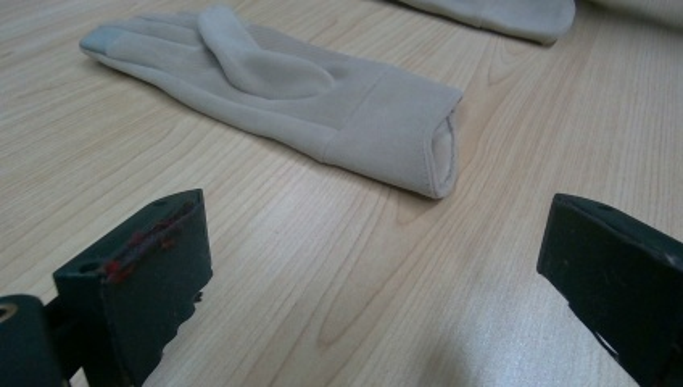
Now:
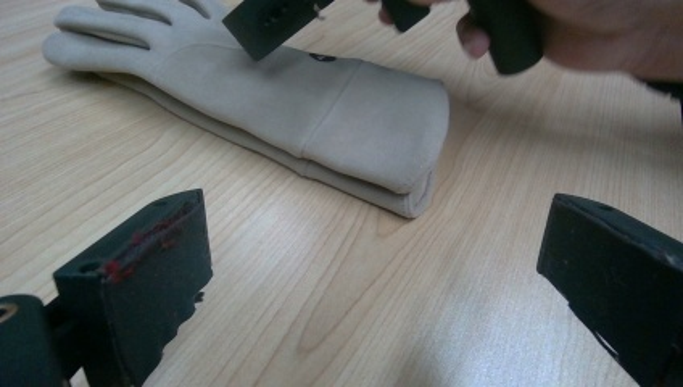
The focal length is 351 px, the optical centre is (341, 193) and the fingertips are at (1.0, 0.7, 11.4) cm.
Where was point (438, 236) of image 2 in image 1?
[463, 222]
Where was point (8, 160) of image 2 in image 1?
[26, 155]
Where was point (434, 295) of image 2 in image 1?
[459, 285]
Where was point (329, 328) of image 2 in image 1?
[350, 319]
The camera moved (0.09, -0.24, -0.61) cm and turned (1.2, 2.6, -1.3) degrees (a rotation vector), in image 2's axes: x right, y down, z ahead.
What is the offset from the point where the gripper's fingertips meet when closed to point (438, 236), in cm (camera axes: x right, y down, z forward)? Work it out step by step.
In image 1: (463, 222)
Lens distortion: small
Without the rotation = (463, 222) rotated by (-1.2, -2.6, 1.3) degrees = (445, 231)
Shift in x = 445 - 438 = 7 px, too small to triangulate
Depth ~ 15.8 cm
Right of the camera = (x - centre x) * depth / focal length = (438 - 341) * 15.8 / 351 = 4.4 cm
Down from the camera = (y - centre y) * depth / focal length = (236 - 193) * 15.8 / 351 = 1.9 cm
Offset = (right, down, depth) - fingertips = (4.4, 1.9, 15.8) - (1.0, 0.7, 11.4) = (3.4, 1.2, 4.4) cm
Between the fingers? no
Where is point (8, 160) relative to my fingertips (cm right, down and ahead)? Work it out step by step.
In image 1: (26, 155)
Lens distortion: small
Without the rotation = (26, 155) rotated by (-1.2, -2.6, 1.3) degrees = (-2, 153)
Shift in x = -2 - 8 = -10 px
Pixels from centre = -2 - 341 = -343 px
Depth = (focal length * move right - pixels from centre * move ahead) / shift = (351 * 0.09 - (-343) * (-0.61)) / (-10) = (31.59 - 209.23) / (-10) = -177.64 / (-10) = 17.8 cm
Right of the camera ~ -17.1 cm
Down from the camera ~ -1.7 cm
Offset = (right, down, depth) - fingertips = (-17.1, -1.7, 17.8) - (1.0, 0.7, 11.4) = (-18.1, -2.4, 6.4) cm
Between the fingers? no
